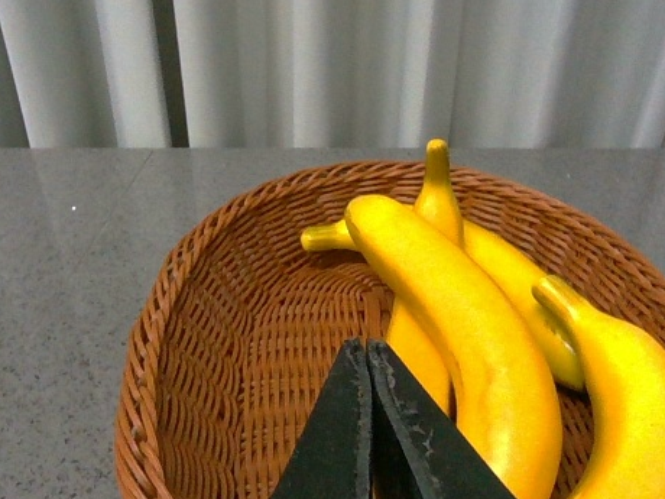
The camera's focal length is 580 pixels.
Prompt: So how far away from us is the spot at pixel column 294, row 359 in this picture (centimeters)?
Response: 31.9 cm

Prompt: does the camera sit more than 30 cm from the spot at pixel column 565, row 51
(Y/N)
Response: Y

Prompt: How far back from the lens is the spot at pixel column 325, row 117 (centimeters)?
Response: 61.4 cm

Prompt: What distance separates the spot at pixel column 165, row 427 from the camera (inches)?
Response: 8.8 in

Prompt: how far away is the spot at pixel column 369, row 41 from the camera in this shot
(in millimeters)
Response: 594 mm

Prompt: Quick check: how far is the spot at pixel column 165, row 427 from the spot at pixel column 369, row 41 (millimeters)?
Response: 480 mm

